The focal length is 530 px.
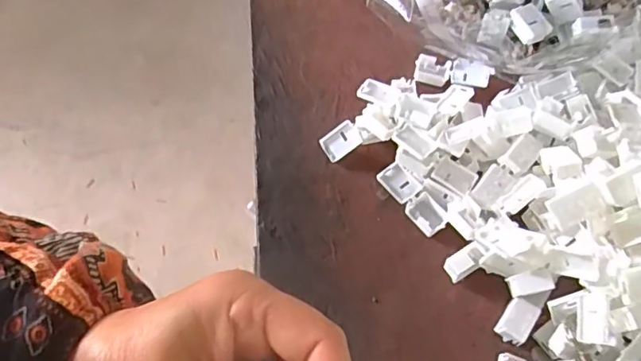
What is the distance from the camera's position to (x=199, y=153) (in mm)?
1229

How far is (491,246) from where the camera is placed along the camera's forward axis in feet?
1.06

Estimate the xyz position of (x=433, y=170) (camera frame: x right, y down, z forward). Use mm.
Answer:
(76, -7, 358)

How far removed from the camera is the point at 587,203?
305 mm

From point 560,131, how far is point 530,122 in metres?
0.02

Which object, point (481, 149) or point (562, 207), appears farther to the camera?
point (481, 149)

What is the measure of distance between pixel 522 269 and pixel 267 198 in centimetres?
17.2

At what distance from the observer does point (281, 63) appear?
421mm

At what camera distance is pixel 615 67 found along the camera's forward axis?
398 millimetres

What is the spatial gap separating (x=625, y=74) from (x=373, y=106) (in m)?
0.19

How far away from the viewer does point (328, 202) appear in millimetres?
370

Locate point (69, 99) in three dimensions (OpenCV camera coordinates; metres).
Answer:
(-0.590, -0.190, 1.252)

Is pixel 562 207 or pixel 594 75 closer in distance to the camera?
pixel 562 207

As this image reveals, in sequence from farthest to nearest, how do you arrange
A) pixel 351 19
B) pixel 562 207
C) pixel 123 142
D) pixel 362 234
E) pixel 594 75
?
pixel 123 142, pixel 351 19, pixel 594 75, pixel 362 234, pixel 562 207

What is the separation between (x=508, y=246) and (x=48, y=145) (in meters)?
1.14

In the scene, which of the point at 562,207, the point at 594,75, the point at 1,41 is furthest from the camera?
the point at 1,41

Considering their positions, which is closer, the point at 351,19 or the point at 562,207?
the point at 562,207

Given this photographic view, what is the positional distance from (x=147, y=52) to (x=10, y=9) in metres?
0.43

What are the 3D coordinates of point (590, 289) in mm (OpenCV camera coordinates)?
(151, 61, 298)

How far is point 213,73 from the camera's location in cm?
128.3

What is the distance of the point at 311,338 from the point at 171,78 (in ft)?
3.88

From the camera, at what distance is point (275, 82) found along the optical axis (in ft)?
1.35

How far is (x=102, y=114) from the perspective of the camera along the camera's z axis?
1238 mm
